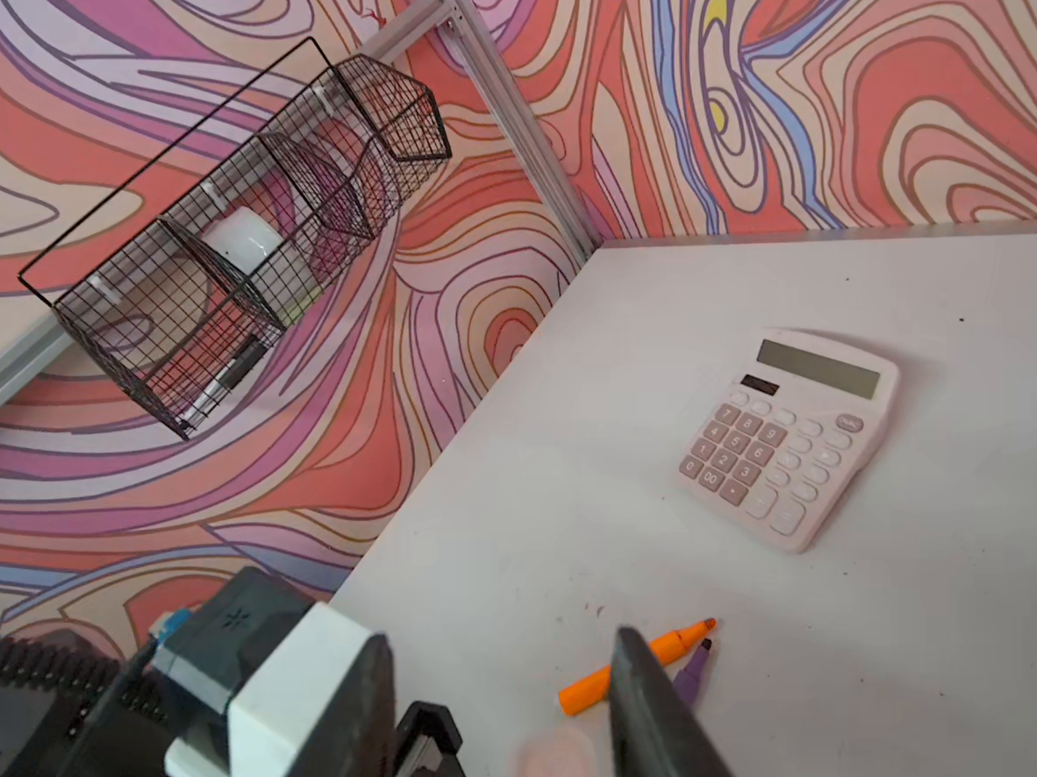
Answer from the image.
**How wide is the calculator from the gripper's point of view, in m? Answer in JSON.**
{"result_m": 0.116}

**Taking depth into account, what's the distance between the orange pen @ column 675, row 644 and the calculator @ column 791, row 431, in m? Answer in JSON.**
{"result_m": 0.167}

